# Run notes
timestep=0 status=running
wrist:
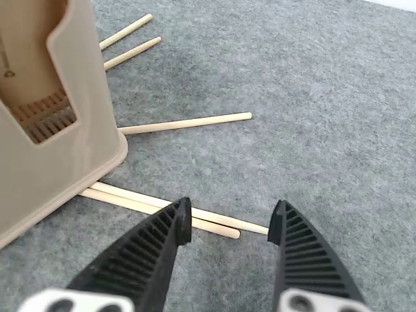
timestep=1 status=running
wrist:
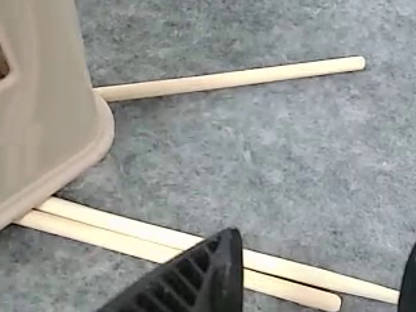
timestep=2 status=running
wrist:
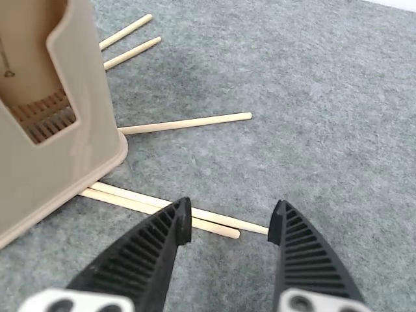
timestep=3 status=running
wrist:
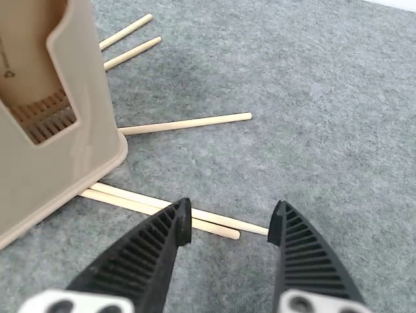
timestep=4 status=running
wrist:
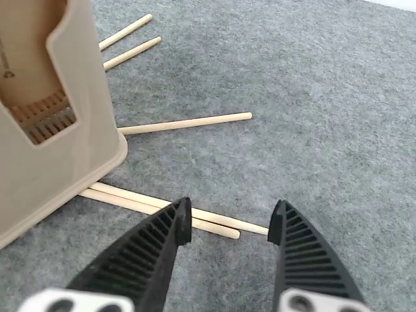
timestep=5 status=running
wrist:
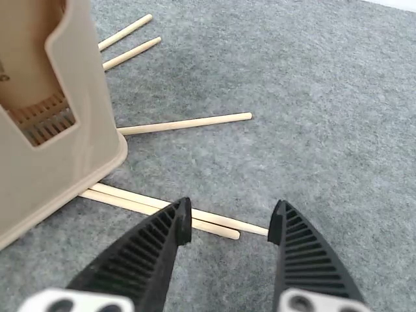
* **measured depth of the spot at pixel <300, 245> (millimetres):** 104
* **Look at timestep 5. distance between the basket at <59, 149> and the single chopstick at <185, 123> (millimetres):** 98
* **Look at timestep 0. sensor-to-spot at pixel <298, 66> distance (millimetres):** 277
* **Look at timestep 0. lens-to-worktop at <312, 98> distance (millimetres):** 255
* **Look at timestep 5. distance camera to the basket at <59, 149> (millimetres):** 152
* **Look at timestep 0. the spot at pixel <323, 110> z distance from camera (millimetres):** 248
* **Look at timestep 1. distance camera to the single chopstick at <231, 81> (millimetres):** 226
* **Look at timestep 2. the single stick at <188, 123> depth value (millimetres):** 227
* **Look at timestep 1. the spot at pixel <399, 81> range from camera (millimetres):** 228
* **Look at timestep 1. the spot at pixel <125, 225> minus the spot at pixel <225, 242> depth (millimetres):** 63
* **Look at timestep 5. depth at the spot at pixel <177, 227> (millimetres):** 118
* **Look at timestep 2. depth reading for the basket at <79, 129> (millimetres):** 154
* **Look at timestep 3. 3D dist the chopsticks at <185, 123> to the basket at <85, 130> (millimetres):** 85
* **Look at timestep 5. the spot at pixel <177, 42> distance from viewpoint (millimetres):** 282
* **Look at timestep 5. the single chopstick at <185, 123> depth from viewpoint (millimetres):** 226
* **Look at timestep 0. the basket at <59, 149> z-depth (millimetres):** 153
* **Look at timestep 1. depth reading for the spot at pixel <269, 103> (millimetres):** 222
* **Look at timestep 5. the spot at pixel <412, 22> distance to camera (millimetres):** 337
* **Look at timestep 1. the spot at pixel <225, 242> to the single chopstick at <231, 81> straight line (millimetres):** 106
